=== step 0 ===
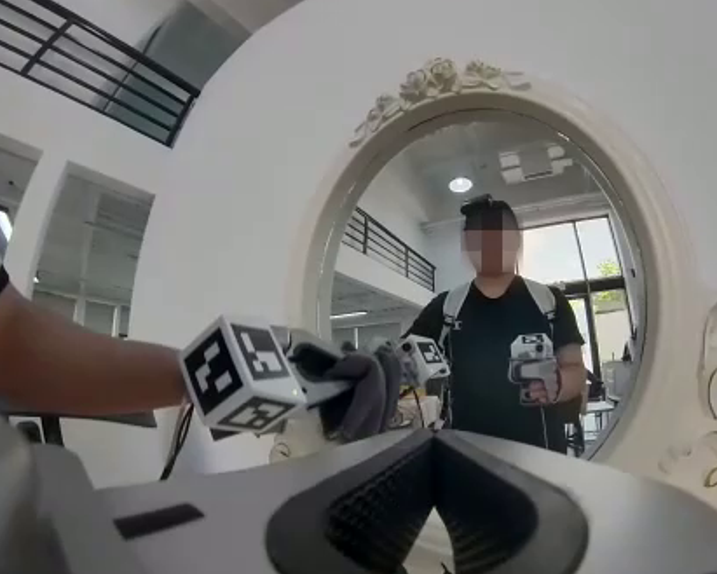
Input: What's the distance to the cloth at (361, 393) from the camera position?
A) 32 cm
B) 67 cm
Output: A
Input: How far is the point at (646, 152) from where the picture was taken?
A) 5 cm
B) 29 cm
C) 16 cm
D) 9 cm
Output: C
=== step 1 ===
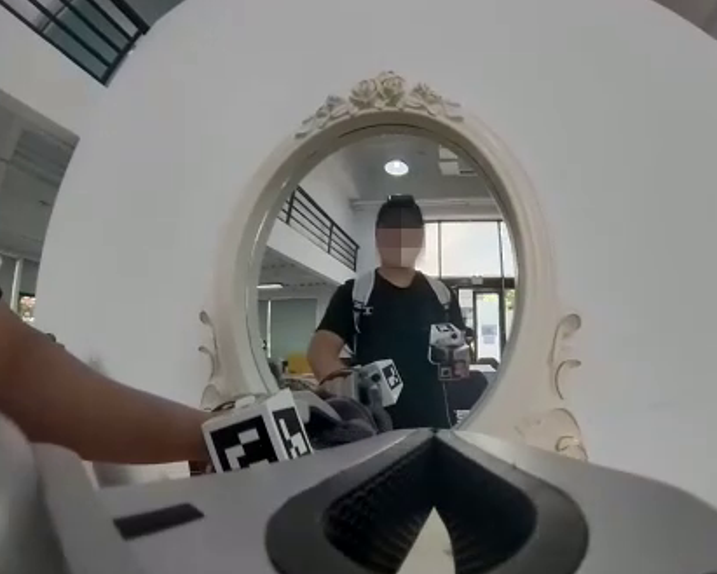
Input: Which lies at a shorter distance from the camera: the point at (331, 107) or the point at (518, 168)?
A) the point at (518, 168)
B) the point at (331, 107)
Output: A
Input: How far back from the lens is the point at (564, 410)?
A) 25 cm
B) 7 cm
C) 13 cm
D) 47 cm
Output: A
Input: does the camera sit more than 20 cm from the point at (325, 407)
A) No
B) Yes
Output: B
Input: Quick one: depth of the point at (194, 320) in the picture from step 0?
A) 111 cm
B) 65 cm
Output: B
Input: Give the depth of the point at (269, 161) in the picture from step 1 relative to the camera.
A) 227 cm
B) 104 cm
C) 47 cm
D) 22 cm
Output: C
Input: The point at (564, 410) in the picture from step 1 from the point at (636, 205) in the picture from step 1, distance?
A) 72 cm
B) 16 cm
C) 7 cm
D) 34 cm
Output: D
